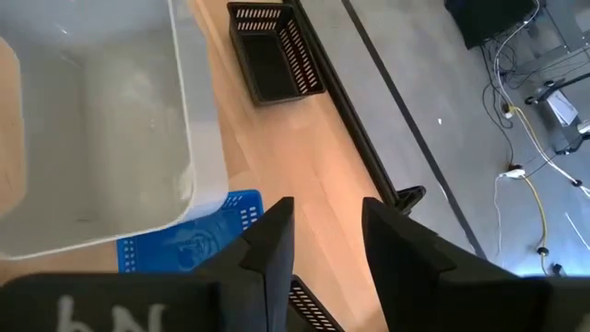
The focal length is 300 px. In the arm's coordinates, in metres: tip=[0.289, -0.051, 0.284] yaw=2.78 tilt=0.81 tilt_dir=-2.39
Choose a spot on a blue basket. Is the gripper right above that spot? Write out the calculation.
Blue basket: at (189, 242)
Going straight down, the gripper lands at: (202, 255)
Offset right in the picture ≈ -0.017 m
Offset up in the picture ≈ 0.015 m
Picture right, in the arm's axes = (cos(yaw), sin(yaw)) = (cos(2.78), sin(2.78)) = (-0.935, 0.354)
Picture up, in the arm's axes = (-sin(yaw), cos(yaw)) = (-0.354, -0.935)
Move = offset right × picture right + offset up × picture up = -0.017 × (-0.935, 0.354) + 0.015 × (-0.354, -0.935) = (0.011, -0.020) m
New position = tip + move = (0.289, -0.051) + (0.011, -0.020) = (0.300, -0.071) m
Distance to move = √(0.011² + (-0.020)²) = 0.023 m
Lined up (within 0.02 m)? 0.023 ≥ 0.02, so no
